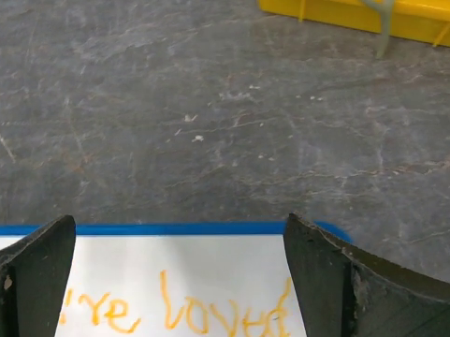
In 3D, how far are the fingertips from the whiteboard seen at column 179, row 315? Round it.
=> 10 centimeters
